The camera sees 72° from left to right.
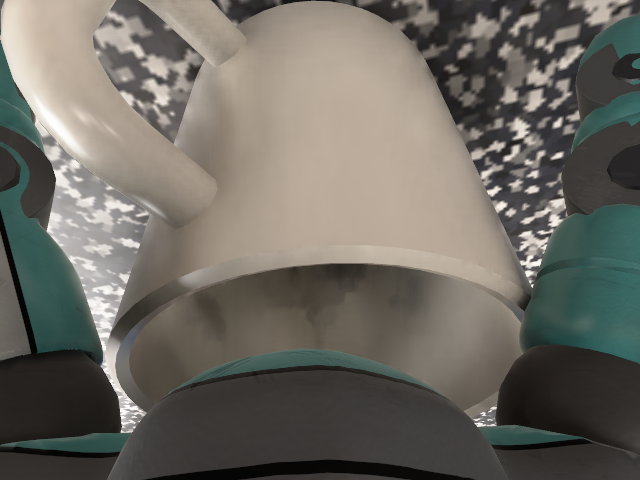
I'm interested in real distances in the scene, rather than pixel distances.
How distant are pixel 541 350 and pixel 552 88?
117mm

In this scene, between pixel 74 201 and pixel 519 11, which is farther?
pixel 74 201

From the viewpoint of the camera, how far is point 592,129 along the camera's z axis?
3.18 inches

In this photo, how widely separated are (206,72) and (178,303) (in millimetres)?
61

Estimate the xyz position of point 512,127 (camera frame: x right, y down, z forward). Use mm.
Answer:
(69, -40, 157)

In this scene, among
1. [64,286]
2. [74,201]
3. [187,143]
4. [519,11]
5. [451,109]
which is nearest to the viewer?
[64,286]

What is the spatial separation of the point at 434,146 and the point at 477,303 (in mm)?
46

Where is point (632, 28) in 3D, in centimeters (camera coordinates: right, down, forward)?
(6.1, -4.1, 8.6)

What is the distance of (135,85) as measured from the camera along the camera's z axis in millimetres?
140

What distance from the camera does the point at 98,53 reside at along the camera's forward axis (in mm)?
132

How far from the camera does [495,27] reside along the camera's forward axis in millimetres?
130

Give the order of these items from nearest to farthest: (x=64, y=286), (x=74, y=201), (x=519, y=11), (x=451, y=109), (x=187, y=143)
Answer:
(x=64, y=286) → (x=187, y=143) → (x=519, y=11) → (x=451, y=109) → (x=74, y=201)

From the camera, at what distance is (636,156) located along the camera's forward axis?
0.07 meters

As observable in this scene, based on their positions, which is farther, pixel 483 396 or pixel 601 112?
pixel 483 396

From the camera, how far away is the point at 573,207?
7.1cm

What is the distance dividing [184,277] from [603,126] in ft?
0.25

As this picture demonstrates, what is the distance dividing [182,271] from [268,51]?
6.2 cm

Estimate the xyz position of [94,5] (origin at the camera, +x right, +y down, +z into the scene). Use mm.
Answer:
(-33, -34, 65)

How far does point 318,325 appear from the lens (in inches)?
5.63

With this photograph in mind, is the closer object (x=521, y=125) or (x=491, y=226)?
(x=491, y=226)

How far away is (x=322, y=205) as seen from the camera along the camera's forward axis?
64 millimetres

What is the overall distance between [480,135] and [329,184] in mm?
112

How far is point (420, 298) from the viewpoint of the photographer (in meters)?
0.13
